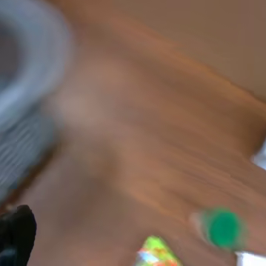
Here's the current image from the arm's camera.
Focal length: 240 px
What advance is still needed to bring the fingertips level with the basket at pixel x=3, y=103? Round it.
13 cm
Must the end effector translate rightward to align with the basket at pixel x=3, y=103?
no
